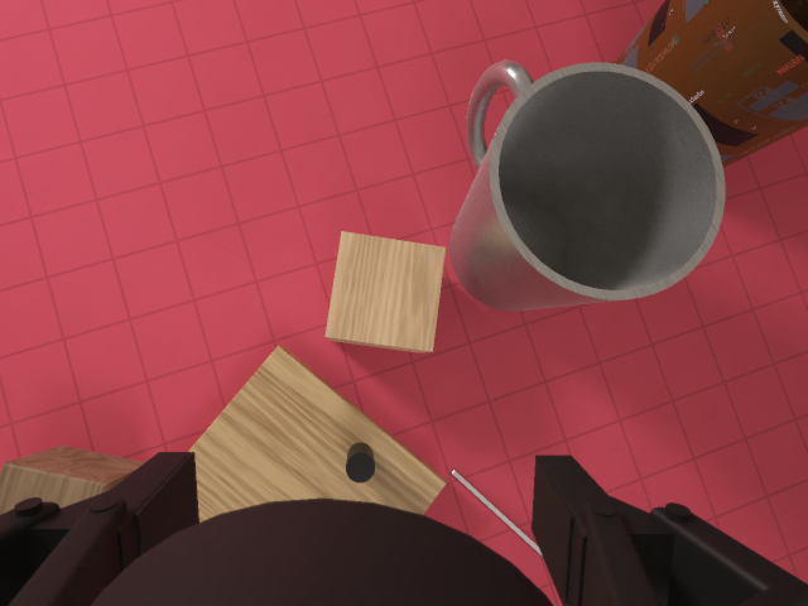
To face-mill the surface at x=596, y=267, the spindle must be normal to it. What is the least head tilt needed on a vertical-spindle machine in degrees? About 86°.
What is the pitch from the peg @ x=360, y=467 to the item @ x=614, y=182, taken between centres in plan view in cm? About 14.7 centimeters.
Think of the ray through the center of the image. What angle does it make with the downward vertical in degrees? About 8°.
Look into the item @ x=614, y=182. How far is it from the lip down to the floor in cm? About 11.6 centimeters.
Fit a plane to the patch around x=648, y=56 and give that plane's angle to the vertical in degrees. About 1°.
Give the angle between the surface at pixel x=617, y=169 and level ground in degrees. About 87°.
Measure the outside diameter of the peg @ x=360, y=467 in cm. About 1.4 centimeters.
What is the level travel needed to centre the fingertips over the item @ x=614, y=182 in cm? About 13.4 centimeters.
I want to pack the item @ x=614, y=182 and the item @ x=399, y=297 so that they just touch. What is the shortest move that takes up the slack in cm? About 0.9 centimeters.
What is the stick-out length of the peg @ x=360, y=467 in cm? About 2.8 centimeters.
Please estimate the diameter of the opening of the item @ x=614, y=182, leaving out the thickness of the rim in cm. About 8.3 centimeters.
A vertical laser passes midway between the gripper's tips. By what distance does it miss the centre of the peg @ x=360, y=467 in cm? About 1.5 centimeters.
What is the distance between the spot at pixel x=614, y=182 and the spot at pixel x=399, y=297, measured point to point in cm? About 11.9 centimeters.
